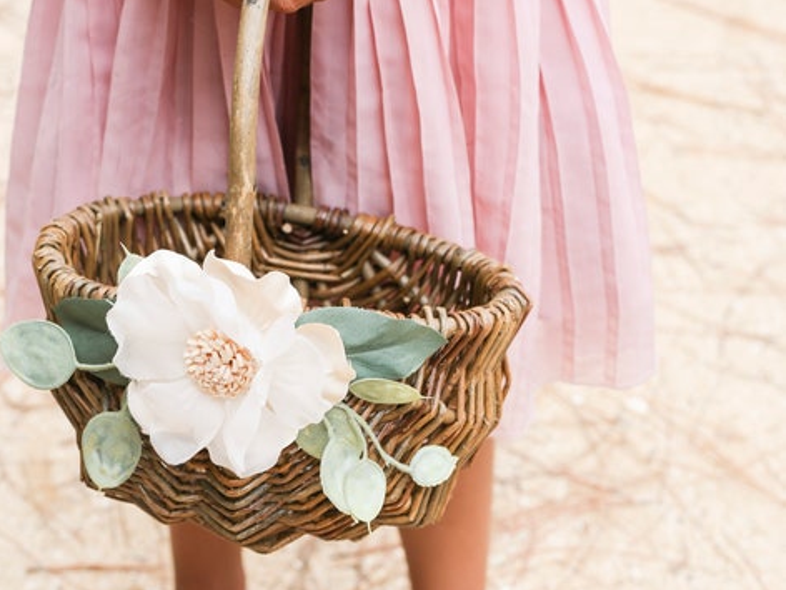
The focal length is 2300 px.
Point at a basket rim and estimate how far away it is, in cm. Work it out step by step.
Location: (282, 212)
Opposite edges: (42, 227), (512, 272)
Size in pixels = √((512 − 42)² + (272 − 227)²) = 472 px
True size ≈ 26.2 cm
Depth = focal length × true size / size in pixels = 2300 × 26.2 / 472 = 127.7 cm
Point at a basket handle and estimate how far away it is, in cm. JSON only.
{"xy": [250, 92], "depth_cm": 116.2}
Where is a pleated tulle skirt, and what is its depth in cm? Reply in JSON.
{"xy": [392, 64], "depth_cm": 132.1}
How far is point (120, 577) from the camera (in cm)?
173.1
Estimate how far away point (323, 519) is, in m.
1.16
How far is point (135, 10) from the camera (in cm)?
135.0
